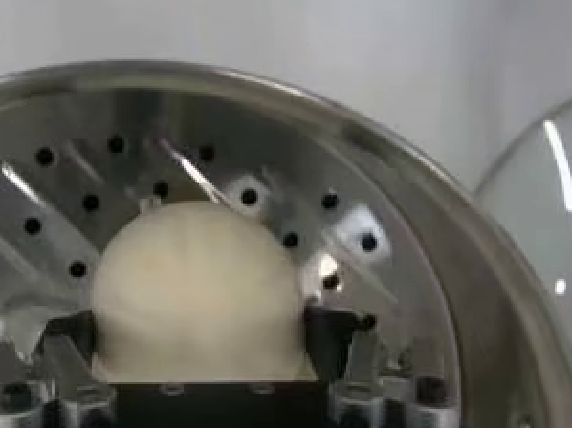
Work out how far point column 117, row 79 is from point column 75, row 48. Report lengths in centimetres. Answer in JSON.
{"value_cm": 22.4}

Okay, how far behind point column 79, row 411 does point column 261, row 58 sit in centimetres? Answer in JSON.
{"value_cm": 25.4}

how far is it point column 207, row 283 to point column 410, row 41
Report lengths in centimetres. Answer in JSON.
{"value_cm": 26.5}

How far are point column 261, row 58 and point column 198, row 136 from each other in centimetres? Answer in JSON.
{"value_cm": 17.0}

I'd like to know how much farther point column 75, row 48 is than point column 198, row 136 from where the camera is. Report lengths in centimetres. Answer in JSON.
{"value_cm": 12.2}

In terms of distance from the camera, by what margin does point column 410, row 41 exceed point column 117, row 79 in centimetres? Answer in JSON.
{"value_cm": 25.6}

